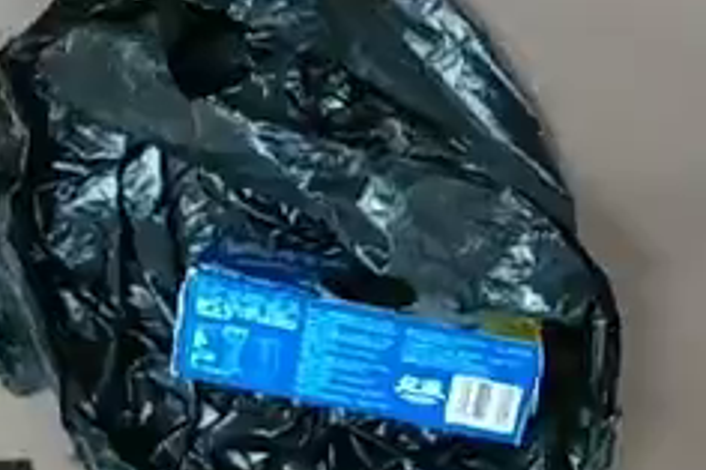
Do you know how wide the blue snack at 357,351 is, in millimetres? 51 mm
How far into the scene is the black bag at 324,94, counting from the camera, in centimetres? 51.6 cm
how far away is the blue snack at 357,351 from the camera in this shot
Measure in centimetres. 56.3 cm
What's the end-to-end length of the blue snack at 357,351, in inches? 7.0 in
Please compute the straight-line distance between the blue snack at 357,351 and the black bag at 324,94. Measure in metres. 0.133 m
